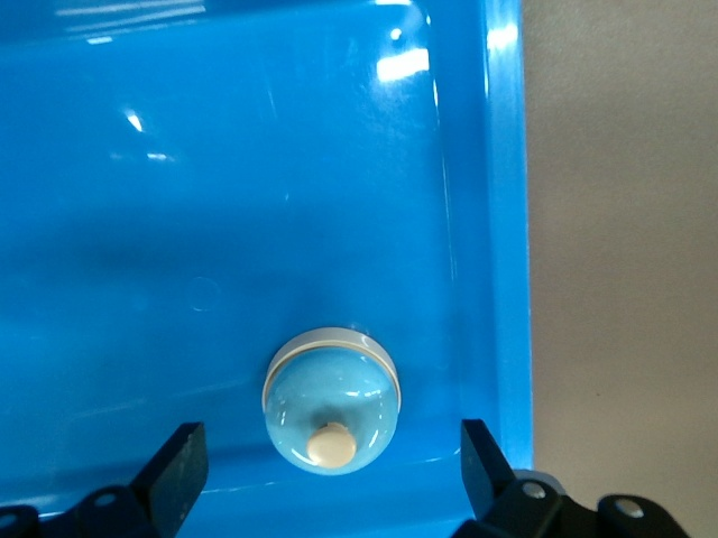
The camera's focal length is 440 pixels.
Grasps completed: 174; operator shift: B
**Question:** how much further back is the spot at pixel <52, 415> compared to the pale blue bell seen at <331, 401>
Spell it out.
**Answer:** thirty-four millimetres

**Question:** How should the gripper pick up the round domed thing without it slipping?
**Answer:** Close the jaws gently on opposite sides of its rim, since the dome looks smooth and slippery.

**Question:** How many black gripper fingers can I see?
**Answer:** There are two black gripper fingers, one on each side at the bottom.

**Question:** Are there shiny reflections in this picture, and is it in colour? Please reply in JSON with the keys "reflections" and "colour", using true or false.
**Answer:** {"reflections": true, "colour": true}

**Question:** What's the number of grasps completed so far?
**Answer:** 174 grasps

